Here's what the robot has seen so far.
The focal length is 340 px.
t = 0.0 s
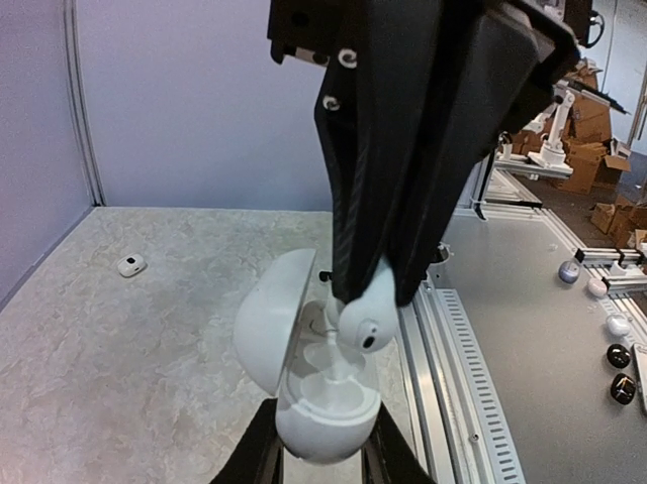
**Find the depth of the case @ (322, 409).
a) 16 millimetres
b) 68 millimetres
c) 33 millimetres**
b)

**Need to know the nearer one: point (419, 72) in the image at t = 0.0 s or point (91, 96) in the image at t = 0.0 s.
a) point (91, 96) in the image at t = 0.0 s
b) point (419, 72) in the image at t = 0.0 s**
b)

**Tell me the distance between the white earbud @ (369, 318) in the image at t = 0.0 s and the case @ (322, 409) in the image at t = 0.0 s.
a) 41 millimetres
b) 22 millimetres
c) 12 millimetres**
b)

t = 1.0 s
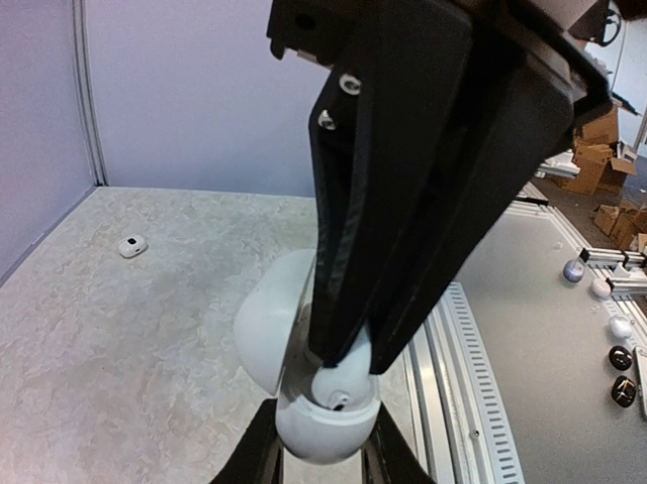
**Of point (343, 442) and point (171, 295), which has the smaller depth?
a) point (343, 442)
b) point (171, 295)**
a)

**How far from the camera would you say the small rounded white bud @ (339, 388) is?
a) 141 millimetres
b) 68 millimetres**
b)

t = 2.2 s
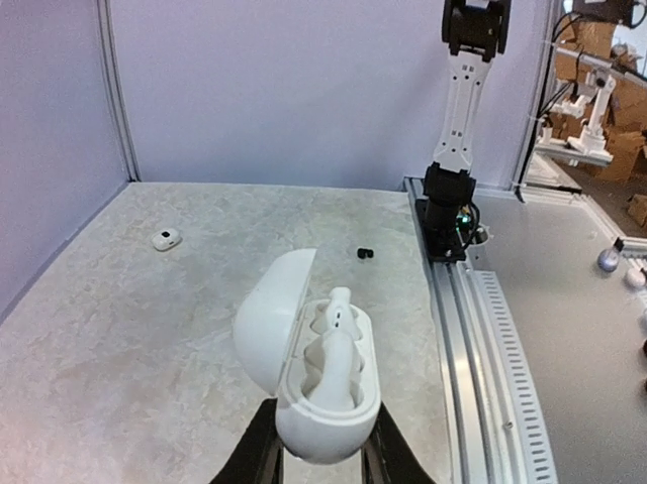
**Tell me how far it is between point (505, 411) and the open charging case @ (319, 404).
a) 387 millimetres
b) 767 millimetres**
a)

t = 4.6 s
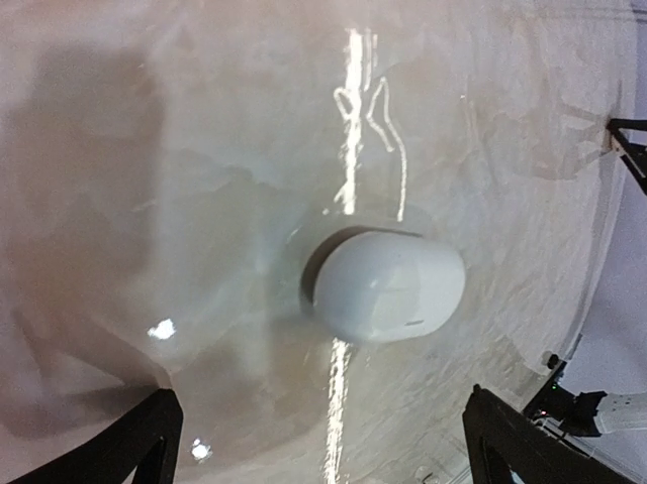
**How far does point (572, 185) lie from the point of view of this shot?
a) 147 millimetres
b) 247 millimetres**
b)

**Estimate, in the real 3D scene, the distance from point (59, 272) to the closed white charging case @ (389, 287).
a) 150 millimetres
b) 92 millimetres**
b)

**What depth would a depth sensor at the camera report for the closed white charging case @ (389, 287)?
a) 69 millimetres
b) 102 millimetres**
b)

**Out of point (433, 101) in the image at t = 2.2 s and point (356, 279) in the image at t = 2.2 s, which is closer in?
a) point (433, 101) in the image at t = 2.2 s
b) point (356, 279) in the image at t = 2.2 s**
b)

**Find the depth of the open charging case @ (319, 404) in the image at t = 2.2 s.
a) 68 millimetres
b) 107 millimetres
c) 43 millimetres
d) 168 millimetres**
a)

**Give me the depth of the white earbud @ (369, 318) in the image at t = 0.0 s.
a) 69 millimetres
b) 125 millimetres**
a)

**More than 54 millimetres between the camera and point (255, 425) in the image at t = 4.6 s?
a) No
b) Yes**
b)

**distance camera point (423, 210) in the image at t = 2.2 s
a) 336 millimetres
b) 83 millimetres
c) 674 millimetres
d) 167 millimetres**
c)

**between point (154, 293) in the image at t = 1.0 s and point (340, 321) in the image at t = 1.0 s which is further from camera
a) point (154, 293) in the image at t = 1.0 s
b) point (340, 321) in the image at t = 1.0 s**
a)

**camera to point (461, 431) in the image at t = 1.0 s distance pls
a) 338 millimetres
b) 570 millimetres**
a)

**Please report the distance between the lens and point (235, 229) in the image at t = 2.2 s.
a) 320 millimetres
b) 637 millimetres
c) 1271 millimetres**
b)

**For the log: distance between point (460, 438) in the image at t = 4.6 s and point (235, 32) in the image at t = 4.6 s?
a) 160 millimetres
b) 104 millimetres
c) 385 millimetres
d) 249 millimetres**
c)

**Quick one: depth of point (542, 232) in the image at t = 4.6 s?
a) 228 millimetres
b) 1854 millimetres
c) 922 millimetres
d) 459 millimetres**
a)

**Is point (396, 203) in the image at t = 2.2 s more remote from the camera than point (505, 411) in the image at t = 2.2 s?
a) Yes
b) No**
a)

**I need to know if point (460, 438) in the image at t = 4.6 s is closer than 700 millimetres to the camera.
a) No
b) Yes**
b)

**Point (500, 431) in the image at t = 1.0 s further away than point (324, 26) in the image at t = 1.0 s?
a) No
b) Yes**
b)

